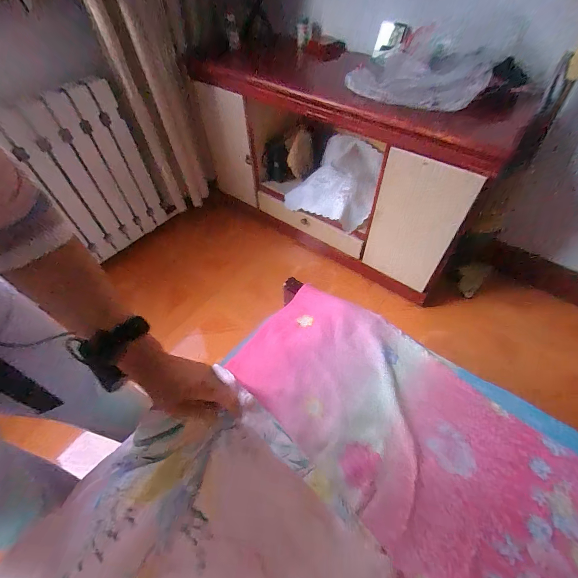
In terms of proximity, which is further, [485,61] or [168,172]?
[168,172]

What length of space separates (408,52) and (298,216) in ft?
2.18

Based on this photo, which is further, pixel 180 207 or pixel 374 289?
pixel 180 207

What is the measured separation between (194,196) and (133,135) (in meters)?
0.37

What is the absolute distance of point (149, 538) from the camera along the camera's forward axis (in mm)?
318

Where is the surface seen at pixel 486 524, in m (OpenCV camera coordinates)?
(0.277, 0.330, 0.415)

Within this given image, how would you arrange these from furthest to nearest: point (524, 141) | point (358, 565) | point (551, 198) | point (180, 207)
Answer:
point (180, 207), point (551, 198), point (524, 141), point (358, 565)

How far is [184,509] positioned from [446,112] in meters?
1.04

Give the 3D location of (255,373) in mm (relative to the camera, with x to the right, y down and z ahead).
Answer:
(-61, 157, 547)

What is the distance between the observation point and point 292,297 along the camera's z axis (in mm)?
690

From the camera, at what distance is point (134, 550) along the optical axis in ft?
1.03

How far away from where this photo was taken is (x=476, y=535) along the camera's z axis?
0.41 metres

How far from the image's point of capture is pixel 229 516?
1.139 feet

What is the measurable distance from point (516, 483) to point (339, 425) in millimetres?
273

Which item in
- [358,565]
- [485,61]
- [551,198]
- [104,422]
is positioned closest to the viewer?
[358,565]

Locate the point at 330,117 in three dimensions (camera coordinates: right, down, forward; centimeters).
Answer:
(13.5, -55.4, 95.6)

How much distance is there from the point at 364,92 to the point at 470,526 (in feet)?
3.41

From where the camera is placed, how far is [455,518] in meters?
0.42

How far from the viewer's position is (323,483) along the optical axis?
42.5 cm

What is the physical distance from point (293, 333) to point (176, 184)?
113.9 centimetres

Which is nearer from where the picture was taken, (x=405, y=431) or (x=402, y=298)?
(x=405, y=431)

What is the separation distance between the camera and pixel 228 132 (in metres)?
1.30

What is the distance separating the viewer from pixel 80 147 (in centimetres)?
106.6
